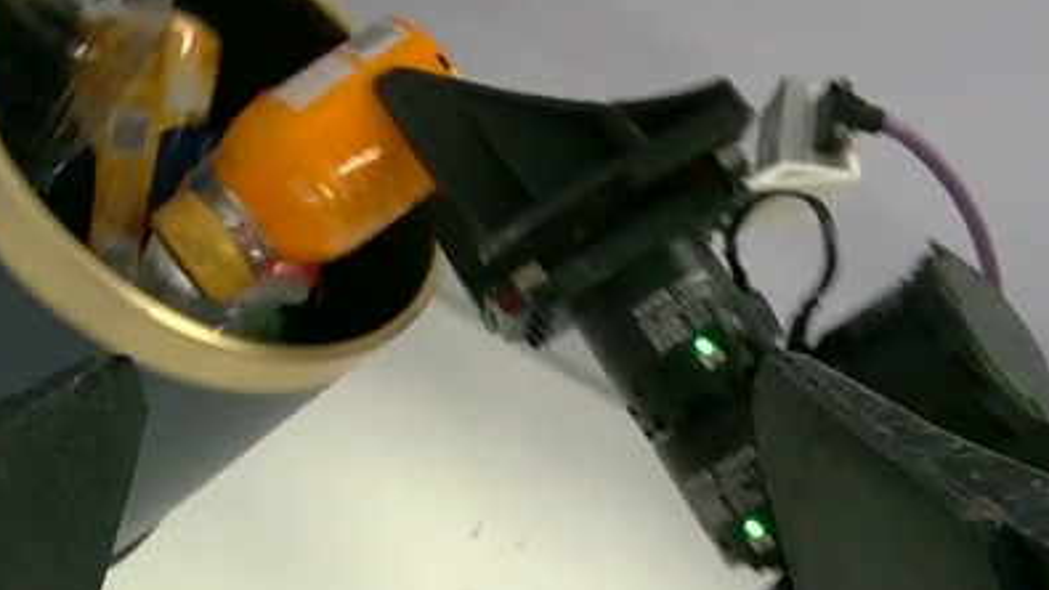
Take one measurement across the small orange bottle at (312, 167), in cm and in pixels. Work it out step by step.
Actual size ≈ 6.3 cm
Opposite edges: (264, 94), (362, 242)
Size in the image = √((362 − 264)² + (242 − 94)²) = 178 px
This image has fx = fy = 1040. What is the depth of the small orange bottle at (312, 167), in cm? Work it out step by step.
Distance = focal length × actual size ÷ size in the image = 1040 × 6.3 ÷ 178 = 36.8 cm
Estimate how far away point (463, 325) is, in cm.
85.5
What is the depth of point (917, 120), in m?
0.755
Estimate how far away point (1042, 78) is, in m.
0.724
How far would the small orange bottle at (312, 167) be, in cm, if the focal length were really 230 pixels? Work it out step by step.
Distance = focal length × actual size ÷ size in the image = 230 × 6.3 ÷ 178 = 8.1 cm
